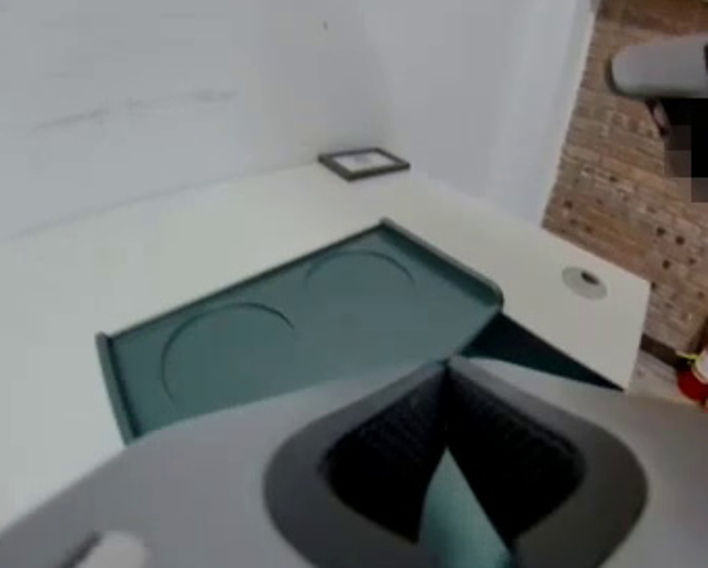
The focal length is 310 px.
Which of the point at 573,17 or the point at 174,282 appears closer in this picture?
the point at 174,282

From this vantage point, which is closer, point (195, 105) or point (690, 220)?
point (195, 105)

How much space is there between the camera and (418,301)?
22.9 cm

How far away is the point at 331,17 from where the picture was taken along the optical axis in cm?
42.4

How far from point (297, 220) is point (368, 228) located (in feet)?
0.582

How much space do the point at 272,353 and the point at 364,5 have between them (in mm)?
591

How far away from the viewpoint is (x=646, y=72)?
81 mm

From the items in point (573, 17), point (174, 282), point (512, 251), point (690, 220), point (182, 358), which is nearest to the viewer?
point (182, 358)

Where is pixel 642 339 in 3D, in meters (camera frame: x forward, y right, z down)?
(1.058, 1.242, 0.323)

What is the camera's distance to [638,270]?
961mm

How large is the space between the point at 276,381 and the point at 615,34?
1.382 metres

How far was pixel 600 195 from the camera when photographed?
37.72 inches

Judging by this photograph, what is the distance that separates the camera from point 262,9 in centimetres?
36.2

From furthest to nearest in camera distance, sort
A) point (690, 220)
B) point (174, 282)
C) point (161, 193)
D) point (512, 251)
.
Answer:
point (690, 220) > point (161, 193) > point (512, 251) > point (174, 282)

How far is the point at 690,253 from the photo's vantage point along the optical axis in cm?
76.8

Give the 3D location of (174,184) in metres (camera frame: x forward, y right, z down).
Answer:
(0.457, -0.281, -0.138)

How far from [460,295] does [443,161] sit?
2.425ft

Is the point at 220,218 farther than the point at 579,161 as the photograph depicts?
No

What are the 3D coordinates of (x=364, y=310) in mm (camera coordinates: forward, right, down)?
(222, 7, 18)

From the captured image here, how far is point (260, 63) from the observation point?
41.7cm

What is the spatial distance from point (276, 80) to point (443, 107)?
1.561 feet

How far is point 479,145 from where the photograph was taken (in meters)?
0.921

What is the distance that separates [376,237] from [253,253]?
0.165m
